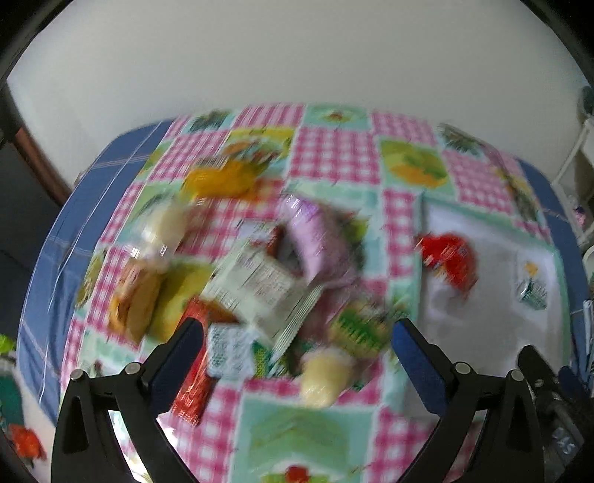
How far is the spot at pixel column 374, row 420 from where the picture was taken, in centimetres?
15.3
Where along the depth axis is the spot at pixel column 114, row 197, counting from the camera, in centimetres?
31.0
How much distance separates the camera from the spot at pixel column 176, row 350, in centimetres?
7.8
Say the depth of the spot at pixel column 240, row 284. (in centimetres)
17.3
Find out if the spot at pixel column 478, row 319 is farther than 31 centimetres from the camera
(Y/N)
N
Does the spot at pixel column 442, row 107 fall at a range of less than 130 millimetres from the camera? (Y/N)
N
